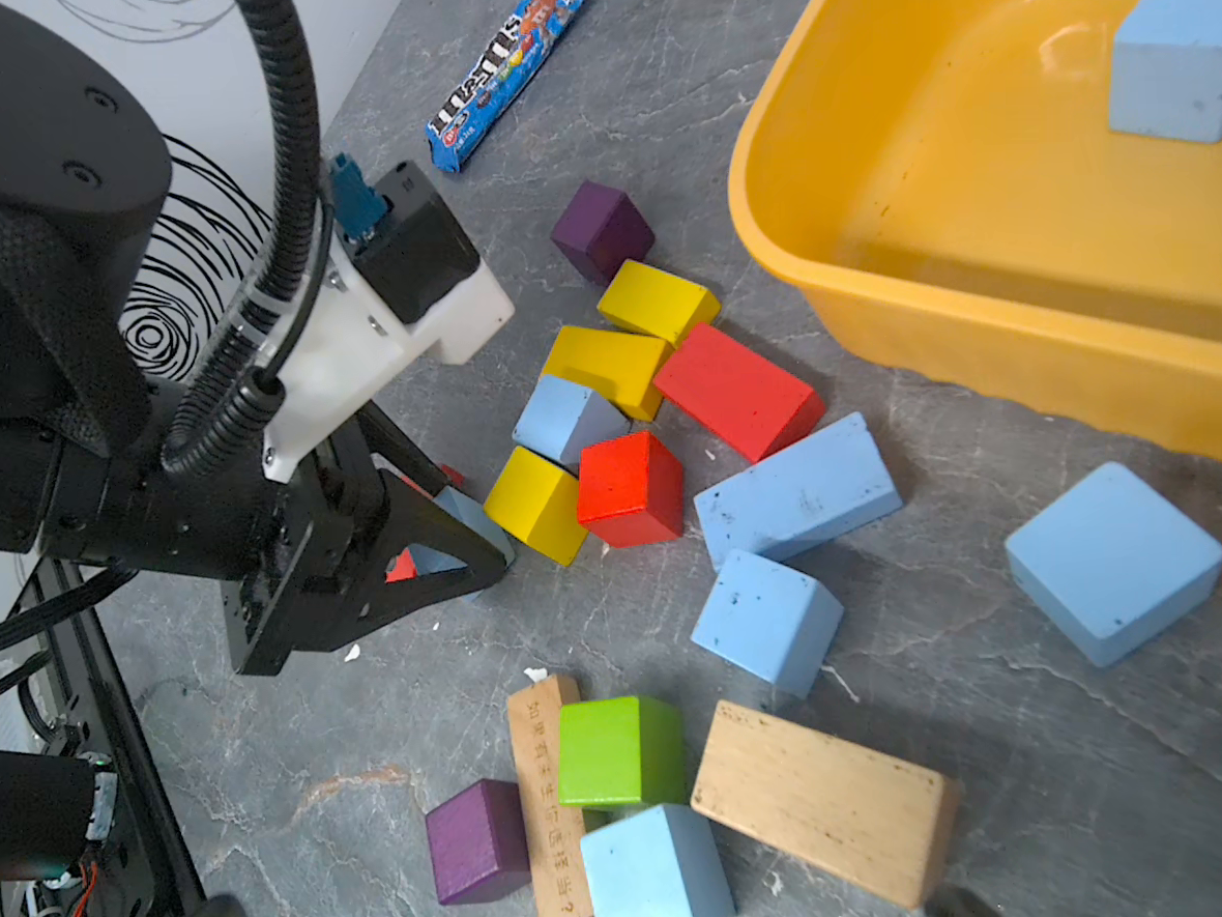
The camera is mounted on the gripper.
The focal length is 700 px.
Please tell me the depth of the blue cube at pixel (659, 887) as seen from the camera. around 190 mm
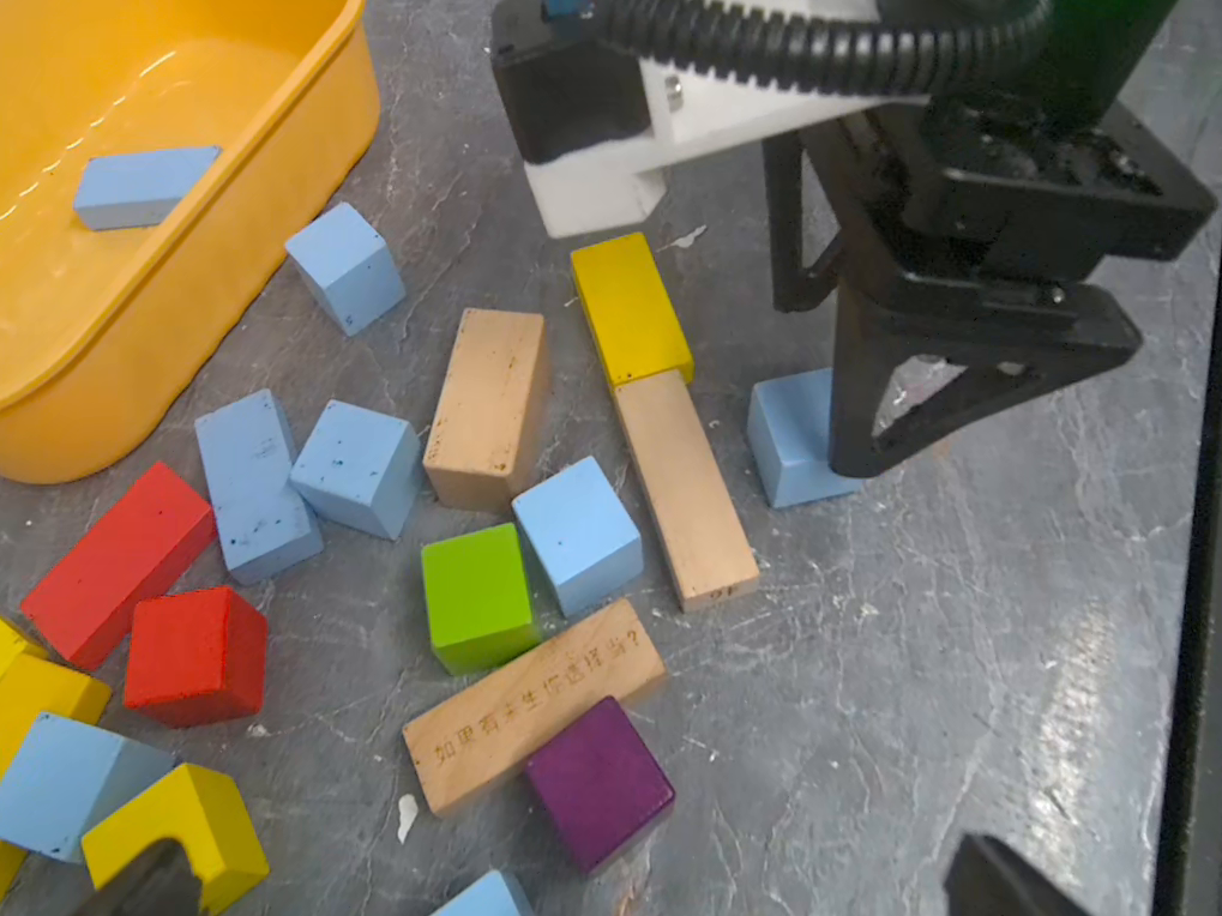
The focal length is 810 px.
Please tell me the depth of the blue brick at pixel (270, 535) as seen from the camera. around 265 mm
